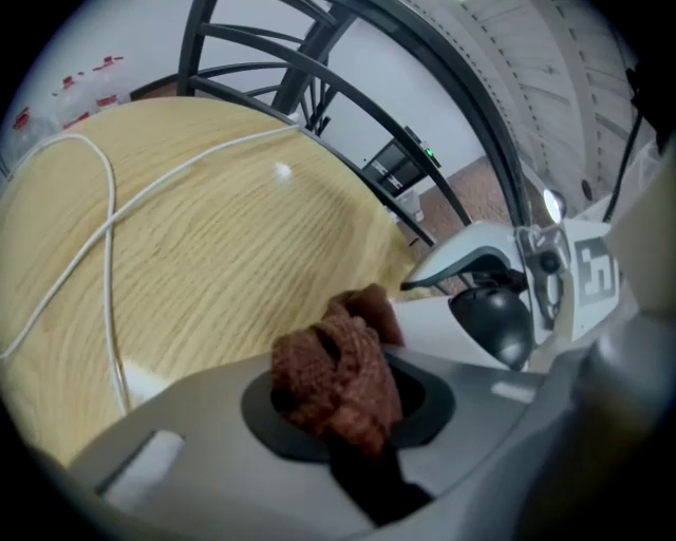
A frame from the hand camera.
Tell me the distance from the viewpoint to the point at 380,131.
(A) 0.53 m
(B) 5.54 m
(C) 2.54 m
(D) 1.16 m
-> (C) 2.54 m
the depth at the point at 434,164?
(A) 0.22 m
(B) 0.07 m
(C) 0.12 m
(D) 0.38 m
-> (D) 0.38 m
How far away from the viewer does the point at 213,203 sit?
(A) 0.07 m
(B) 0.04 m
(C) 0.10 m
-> (C) 0.10 m
